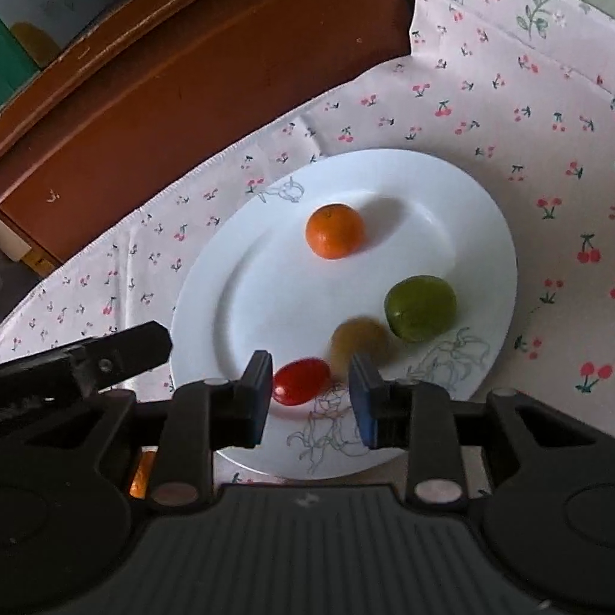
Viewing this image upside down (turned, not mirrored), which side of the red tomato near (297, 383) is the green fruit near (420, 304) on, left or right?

left

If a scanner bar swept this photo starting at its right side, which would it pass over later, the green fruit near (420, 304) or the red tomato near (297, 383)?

the red tomato

